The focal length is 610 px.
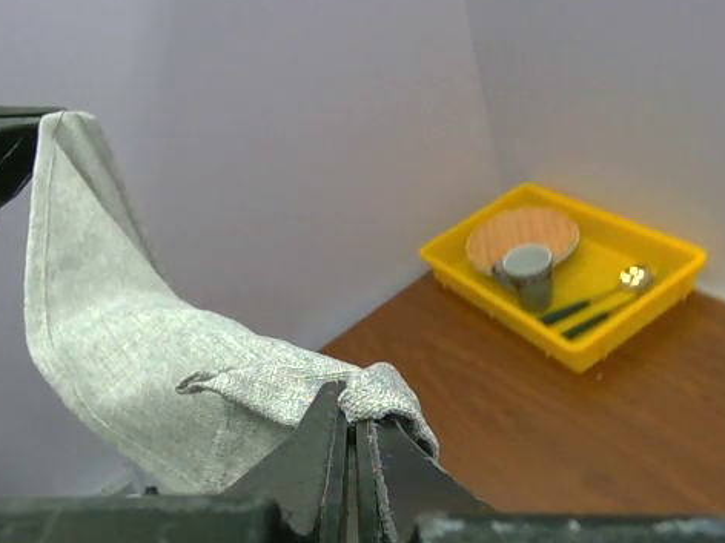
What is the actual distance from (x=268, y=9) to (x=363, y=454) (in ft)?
2.710

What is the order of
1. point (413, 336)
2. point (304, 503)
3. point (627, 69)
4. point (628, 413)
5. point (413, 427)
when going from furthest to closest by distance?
1. point (413, 336)
2. point (627, 69)
3. point (628, 413)
4. point (413, 427)
5. point (304, 503)

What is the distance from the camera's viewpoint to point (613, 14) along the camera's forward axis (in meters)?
0.775

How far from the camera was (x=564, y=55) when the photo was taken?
34.37 inches

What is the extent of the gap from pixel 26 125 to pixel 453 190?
0.789 metres

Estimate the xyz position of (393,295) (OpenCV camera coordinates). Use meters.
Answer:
(0.056, 0.044, 1.084)

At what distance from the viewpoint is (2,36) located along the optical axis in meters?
0.674

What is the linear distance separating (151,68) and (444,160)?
0.510 meters

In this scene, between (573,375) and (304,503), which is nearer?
(304,503)

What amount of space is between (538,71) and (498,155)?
212 mm

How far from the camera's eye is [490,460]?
2.413ft

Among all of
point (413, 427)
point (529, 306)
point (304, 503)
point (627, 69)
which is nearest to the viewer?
point (304, 503)

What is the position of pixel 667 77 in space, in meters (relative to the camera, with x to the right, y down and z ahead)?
(0.374, -0.237, 0.757)

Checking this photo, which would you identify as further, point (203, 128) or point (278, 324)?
point (278, 324)

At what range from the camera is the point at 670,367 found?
758 millimetres

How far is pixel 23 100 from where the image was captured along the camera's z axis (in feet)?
2.307

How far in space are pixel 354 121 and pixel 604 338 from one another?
485 millimetres

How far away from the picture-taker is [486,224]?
3.486 feet

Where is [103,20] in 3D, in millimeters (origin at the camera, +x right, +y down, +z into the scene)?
(-302, -291, 721)

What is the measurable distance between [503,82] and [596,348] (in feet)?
1.551

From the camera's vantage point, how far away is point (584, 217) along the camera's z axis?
98.8 cm

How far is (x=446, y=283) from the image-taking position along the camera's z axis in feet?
3.324
